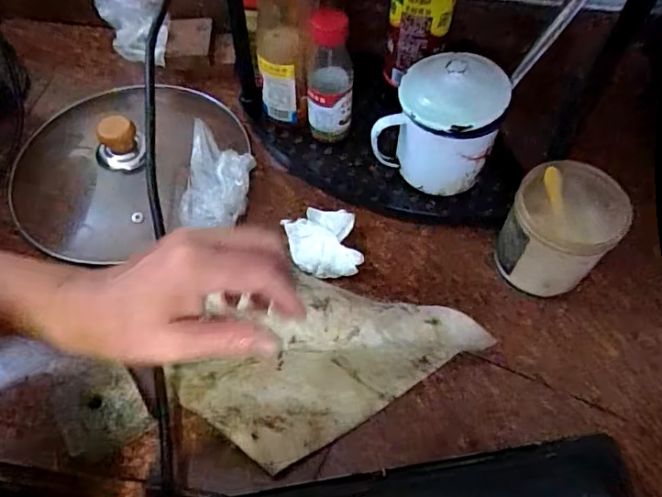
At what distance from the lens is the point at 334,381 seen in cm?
41.8

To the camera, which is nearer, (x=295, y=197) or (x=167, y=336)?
(x=167, y=336)

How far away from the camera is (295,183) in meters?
0.536

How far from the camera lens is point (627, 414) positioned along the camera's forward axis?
0.403 m

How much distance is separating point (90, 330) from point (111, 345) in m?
0.013

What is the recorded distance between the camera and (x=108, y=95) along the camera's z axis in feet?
2.017

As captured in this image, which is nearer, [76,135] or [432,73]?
[432,73]

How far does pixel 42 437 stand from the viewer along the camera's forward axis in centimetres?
38.8

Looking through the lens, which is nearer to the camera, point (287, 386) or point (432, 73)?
point (287, 386)

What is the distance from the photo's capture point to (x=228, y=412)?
15.41 inches

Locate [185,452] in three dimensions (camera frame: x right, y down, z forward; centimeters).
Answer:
(-11.1, 15.6, 39.0)

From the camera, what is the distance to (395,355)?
430mm

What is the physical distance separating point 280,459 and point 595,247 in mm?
286

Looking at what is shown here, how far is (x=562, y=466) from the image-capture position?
328 millimetres

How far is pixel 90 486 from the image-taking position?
375 millimetres

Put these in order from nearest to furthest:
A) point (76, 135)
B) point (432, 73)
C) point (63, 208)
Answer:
1. point (432, 73)
2. point (63, 208)
3. point (76, 135)

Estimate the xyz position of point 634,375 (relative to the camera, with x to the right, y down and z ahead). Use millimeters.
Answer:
(251, 105, 422)

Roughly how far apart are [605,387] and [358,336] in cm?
21.1

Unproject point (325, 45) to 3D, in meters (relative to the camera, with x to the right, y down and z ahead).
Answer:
(-0.005, -0.190, 0.477)

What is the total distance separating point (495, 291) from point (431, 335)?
10.5 cm

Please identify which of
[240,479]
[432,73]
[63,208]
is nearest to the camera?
[240,479]

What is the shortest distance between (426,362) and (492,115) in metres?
0.220

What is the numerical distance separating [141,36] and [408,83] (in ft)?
1.079
